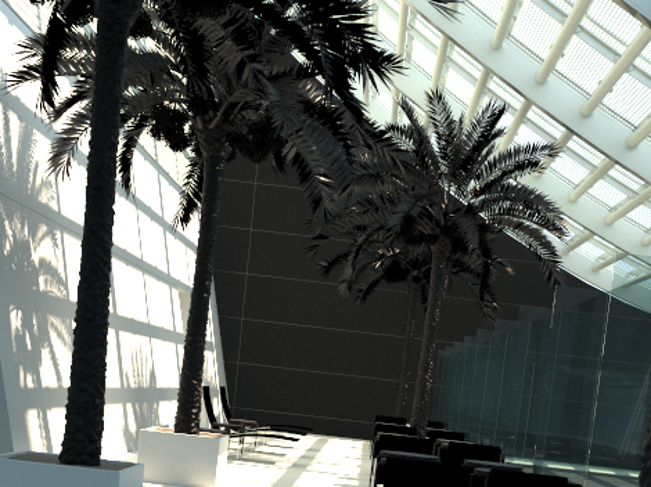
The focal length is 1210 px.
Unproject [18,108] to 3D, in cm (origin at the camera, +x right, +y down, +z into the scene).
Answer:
(-382, -160, 1613)

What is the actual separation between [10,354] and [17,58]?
14.3ft

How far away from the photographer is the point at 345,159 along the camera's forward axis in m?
15.0

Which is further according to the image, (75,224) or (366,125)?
(75,224)

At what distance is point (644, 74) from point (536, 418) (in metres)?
6.70

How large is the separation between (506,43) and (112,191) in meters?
13.4

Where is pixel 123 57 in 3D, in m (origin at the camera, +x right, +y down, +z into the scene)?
(-1.53, -1.36, 9.92)

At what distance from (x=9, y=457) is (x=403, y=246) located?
22910 millimetres

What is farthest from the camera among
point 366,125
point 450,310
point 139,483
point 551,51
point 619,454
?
point 450,310

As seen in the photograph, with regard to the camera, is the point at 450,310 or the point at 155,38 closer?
the point at 155,38

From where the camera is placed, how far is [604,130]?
71.3ft

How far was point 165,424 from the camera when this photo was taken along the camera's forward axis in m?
23.3

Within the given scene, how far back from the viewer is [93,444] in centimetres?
950

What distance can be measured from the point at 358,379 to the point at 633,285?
2536 centimetres

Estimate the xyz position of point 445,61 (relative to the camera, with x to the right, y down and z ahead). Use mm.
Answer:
(2371, -3457, 25153)

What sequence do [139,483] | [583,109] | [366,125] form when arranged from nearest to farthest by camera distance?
[139,483]
[366,125]
[583,109]

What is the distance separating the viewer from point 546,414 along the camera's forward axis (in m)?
11.6

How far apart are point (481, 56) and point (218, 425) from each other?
25.9ft

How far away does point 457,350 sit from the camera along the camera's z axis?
2583 centimetres

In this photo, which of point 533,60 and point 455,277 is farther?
point 455,277

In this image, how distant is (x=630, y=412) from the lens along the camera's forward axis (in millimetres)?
8808

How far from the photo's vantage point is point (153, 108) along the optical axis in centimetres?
1631

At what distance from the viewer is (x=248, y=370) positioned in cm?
3413
